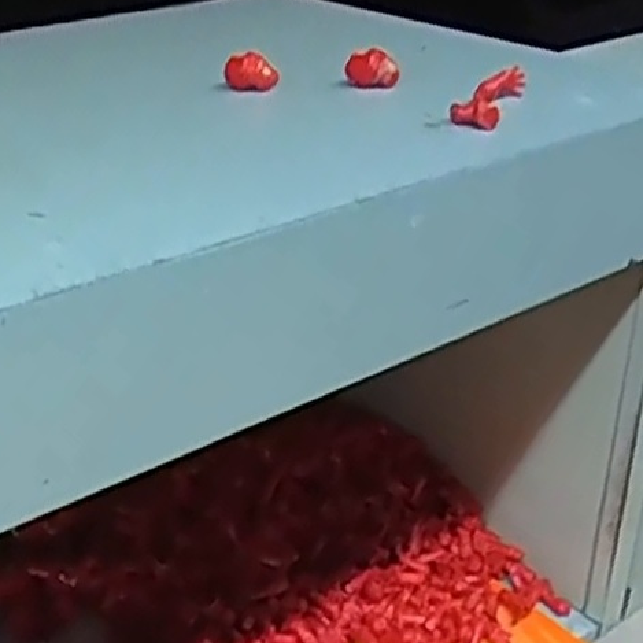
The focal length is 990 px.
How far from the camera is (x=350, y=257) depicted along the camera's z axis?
29.9cm

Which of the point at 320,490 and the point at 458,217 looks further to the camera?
the point at 320,490

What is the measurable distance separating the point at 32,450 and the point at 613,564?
1.160ft

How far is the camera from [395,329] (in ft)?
1.067

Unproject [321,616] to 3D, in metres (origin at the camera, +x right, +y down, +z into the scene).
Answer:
(0.000, 0.148, 0.491)

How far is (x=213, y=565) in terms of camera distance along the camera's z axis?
1.660 feet

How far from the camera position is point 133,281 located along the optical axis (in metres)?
0.248

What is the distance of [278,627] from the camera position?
479 millimetres

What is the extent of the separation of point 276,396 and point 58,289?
8.6 centimetres

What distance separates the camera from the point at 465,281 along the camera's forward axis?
1.094 ft

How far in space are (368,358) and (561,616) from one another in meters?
0.261

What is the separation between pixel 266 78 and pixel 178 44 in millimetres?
187

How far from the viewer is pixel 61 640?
0.488 metres

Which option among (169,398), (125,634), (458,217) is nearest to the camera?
(169,398)

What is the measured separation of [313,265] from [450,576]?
28.9 cm

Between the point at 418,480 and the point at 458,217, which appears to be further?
the point at 418,480

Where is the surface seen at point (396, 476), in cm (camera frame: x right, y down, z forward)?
(4.3, 8.8, 55.8)

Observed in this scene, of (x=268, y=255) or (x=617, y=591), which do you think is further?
(x=617, y=591)

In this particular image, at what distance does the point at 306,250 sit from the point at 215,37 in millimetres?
310

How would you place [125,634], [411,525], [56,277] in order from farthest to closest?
1. [411,525]
2. [125,634]
3. [56,277]

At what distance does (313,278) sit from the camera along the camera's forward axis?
29.3 cm

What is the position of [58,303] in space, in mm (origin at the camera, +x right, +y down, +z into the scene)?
(-63, -4, 236)

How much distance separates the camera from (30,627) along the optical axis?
0.493 meters
